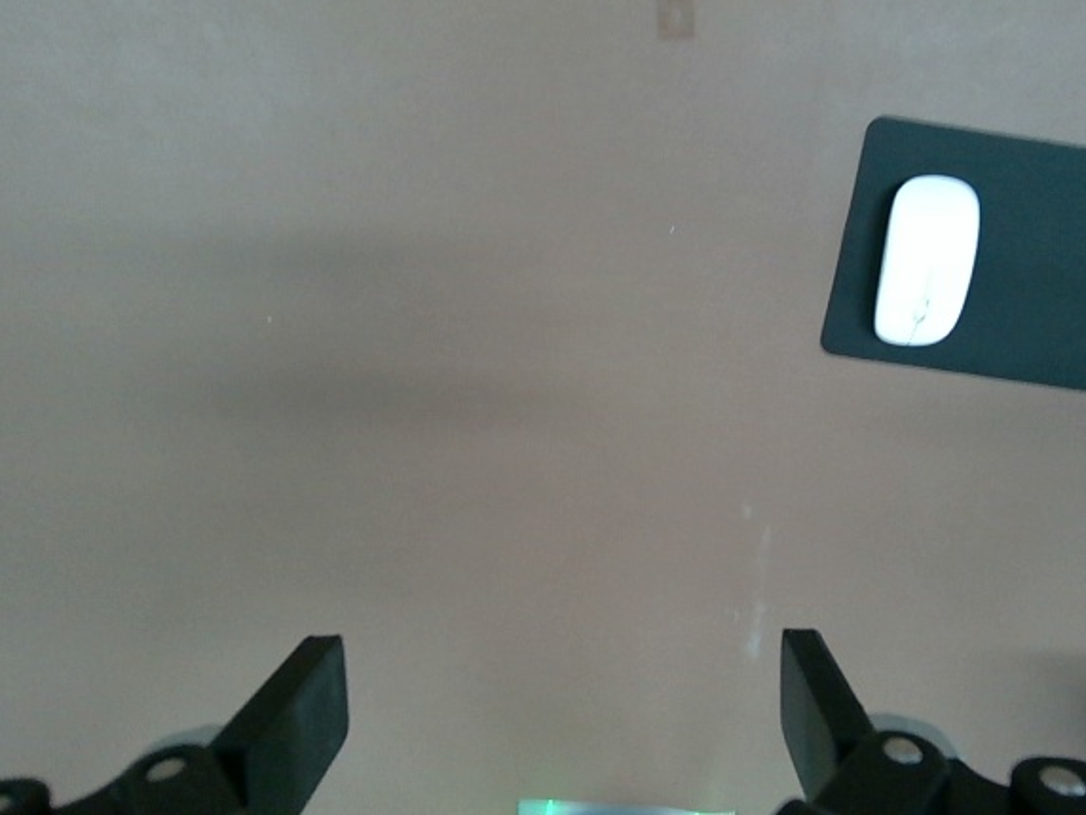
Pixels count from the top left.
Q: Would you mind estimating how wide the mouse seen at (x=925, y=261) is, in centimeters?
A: Approximately 5.9 centimeters.
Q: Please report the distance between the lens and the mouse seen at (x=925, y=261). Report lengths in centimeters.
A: Approximately 48.1 centimeters.
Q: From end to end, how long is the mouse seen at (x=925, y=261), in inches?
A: Approximately 4.5 inches.
